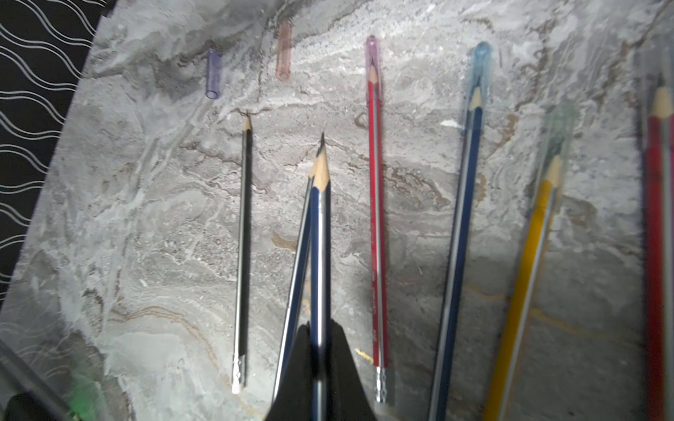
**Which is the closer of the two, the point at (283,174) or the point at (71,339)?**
The point at (283,174).

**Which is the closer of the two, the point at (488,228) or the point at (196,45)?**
The point at (488,228).

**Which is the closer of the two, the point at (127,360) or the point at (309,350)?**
The point at (309,350).

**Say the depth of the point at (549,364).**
9.6 centimeters.

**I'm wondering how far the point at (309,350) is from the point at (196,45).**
30.3 centimeters.

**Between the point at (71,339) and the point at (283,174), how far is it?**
27.0 centimeters.

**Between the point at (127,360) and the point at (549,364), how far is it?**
27.9 centimeters.

